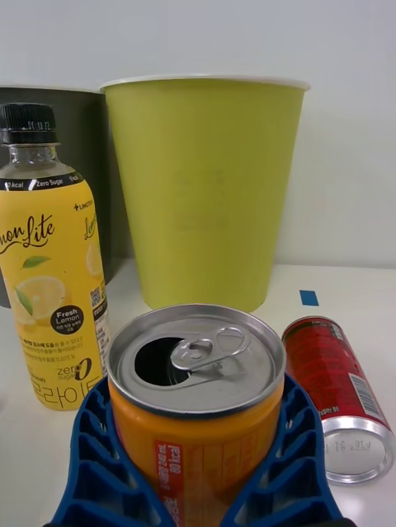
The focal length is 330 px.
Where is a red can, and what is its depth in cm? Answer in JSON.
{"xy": [338, 391], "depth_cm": 18.7}
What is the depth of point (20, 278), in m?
0.19
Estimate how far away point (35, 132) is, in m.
0.18
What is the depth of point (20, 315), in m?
0.21
